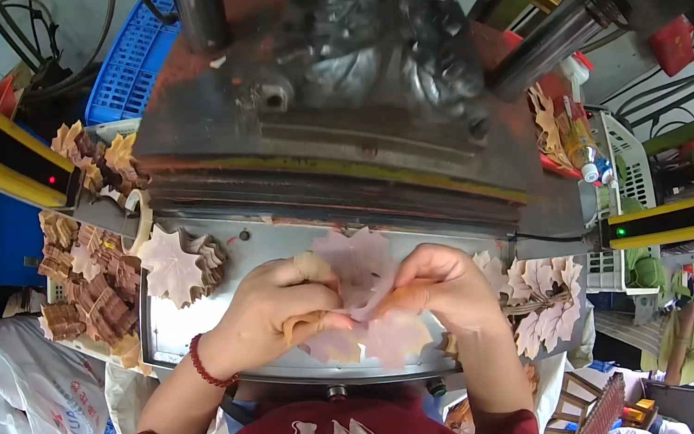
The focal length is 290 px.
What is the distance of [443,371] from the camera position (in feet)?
1.172

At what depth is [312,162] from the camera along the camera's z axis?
0.269m

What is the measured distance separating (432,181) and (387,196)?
52 millimetres

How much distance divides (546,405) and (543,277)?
0.584m

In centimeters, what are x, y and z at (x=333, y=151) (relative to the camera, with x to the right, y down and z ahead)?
(-1.3, -6.0, 25.9)

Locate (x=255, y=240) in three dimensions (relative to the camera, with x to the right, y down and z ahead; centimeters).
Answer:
(-11.2, 2.7, 33.8)

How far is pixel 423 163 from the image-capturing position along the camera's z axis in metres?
0.273

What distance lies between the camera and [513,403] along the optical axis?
23.5cm

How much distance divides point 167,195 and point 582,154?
61.5 centimetres

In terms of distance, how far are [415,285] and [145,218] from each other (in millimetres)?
305

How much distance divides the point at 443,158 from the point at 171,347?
39.3 cm

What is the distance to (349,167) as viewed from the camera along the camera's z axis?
275 millimetres

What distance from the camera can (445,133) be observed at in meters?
0.231

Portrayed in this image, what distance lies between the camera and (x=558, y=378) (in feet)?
1.861

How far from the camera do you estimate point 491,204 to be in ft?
1.100

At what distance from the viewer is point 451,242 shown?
39.5 centimetres

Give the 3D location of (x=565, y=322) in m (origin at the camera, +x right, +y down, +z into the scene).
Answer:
(0.393, 0.177, 0.374)
